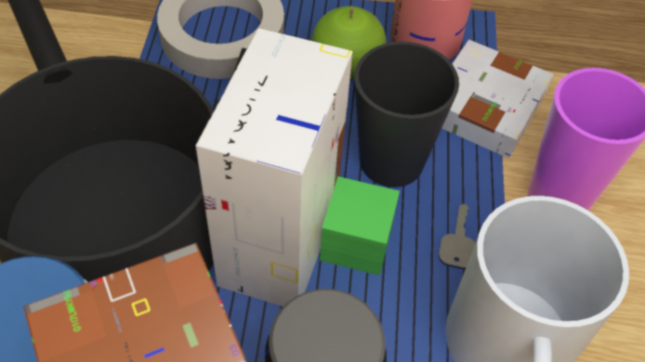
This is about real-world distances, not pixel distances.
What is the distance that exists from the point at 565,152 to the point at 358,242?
153 mm

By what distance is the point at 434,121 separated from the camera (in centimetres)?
53.2

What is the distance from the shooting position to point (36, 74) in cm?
53.4

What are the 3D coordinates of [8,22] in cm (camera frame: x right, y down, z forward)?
(-29.1, -14.7, 69.8)

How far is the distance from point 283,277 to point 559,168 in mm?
207

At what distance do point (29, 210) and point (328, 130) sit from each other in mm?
262

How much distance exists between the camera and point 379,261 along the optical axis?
0.543 metres

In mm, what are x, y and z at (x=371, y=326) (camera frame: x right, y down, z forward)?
(26, 78, 413)

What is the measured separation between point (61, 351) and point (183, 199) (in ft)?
0.961

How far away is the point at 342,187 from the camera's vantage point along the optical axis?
21.59 inches

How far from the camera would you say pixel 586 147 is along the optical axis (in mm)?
505

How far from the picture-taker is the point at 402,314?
542mm

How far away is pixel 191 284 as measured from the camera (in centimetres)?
31.8

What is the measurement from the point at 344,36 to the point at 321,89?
19.6cm

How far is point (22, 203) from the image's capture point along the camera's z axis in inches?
22.76

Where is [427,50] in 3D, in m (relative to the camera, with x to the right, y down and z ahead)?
(0.077, -0.096, 0.559)

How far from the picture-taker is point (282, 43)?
462 millimetres
